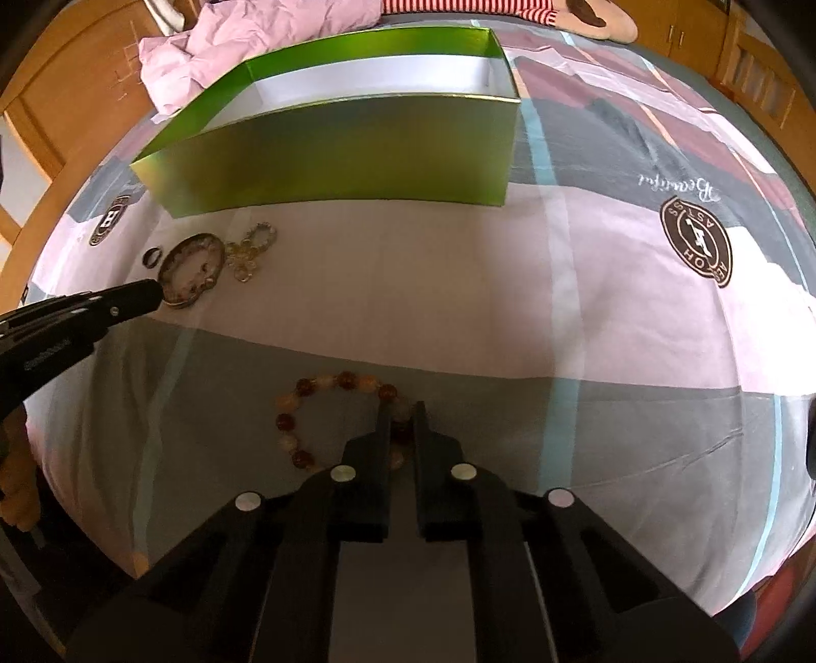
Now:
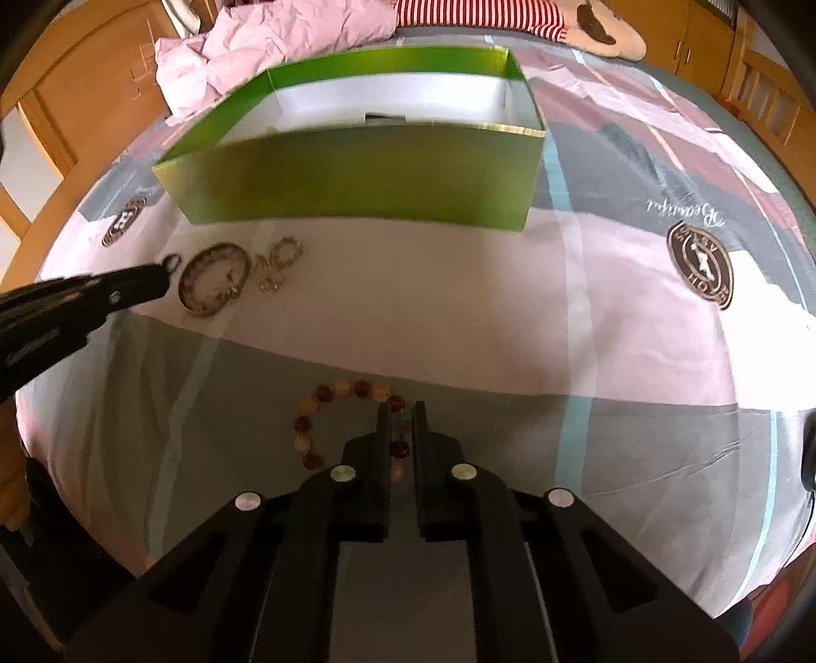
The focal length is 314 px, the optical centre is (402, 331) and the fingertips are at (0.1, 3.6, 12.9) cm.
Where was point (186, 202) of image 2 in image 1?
[167, 196]
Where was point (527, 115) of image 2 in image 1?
[506, 89]
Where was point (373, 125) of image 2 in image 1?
[345, 100]
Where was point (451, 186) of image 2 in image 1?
[424, 160]
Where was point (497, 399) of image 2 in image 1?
[477, 383]
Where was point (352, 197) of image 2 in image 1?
[326, 179]
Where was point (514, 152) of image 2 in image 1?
[487, 120]
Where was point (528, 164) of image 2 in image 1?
[502, 133]
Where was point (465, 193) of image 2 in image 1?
[439, 167]
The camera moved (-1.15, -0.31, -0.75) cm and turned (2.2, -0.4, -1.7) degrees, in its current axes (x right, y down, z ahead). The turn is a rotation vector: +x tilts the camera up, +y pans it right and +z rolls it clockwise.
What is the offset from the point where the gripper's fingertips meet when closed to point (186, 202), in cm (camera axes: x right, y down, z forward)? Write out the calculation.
In image 1: (167, 196)
Lens distortion: too large to triangulate
Estimated depth ~ 19.7 cm
Right of the camera ~ -17.8 cm
Down from the camera ~ -10.6 cm
From the fingertips = (right, down, depth) - fingertips = (-17.8, -10.6, 19.7) - (0.1, 3.6, 12.9) = (-17.9, -14.2, 6.8) cm
Between the fingers? no
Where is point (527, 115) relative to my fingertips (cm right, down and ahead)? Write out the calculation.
In image 1: (506, 89)
Lens distortion: too large to triangulate
Estimated depth ~ 15.5 cm
Right of the camera ~ 8.0 cm
Down from the camera ~ -14.0 cm
From the fingertips = (right, down, depth) - fingertips = (8.0, -14.0, 15.5) - (0.1, 3.6, 12.9) = (7.9, -17.6, 2.6) cm
Between the fingers? no
